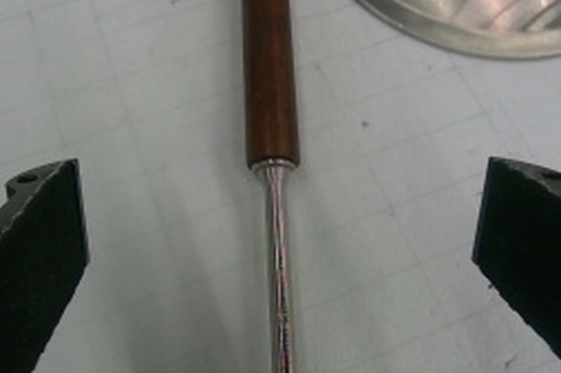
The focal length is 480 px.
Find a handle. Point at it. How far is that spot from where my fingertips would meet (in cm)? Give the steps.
Where the fingertips would meet: pixel (267, 192), depth: about 11.2 cm
Handle: pixel (266, 18), depth: about 16.1 cm
Forward = object depth - fingertip depth = 16.1 - 11.2 = 4.9 cm
Right of the fingertips: about 0.3 cm
Down from the fingertips: about -5.5 cm
Straight-line distance = sqrt(forward^2 + right^2 + down^2) = sqrt(4.9^2 + 0.3^2 + (-5.5)^2) = 7.4 cm
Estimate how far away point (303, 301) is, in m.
0.143
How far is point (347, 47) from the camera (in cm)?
17.6
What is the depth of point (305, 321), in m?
0.141
